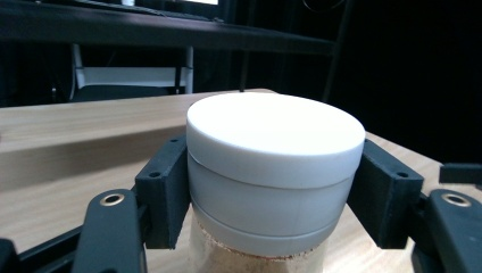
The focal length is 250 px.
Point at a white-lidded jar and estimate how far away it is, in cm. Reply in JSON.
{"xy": [275, 143], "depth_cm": 6.4}
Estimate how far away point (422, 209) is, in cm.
7.0
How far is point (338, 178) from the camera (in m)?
0.068
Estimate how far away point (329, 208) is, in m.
0.072
